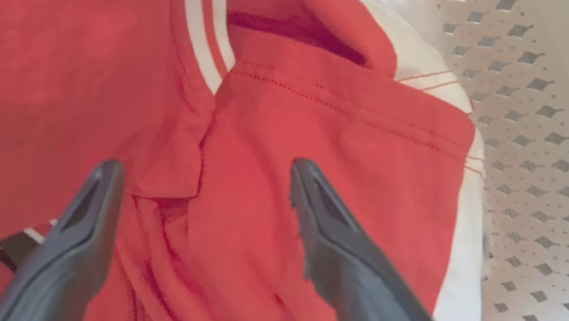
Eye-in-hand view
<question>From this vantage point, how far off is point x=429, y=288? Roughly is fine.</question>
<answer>About 17 cm from the camera.</answer>
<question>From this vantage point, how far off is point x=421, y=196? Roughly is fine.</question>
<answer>About 17 cm from the camera.</answer>
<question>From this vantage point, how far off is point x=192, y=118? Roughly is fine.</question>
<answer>About 16 cm from the camera.</answer>
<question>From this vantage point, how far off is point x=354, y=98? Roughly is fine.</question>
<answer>About 16 cm from the camera.</answer>
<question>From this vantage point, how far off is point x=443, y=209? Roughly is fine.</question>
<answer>About 17 cm from the camera.</answer>
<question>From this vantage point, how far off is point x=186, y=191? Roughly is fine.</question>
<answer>About 16 cm from the camera.</answer>
